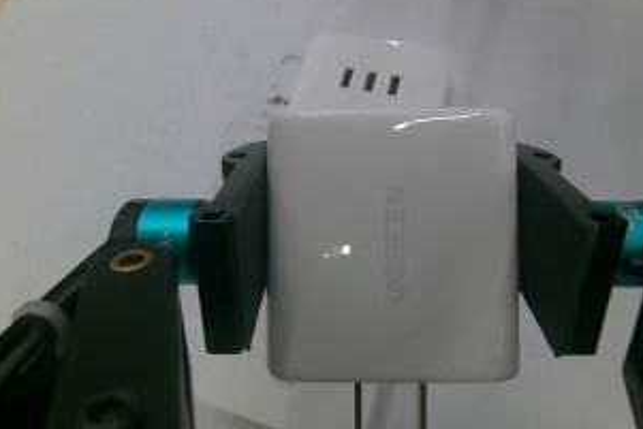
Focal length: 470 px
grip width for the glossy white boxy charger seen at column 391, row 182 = 5 centimeters
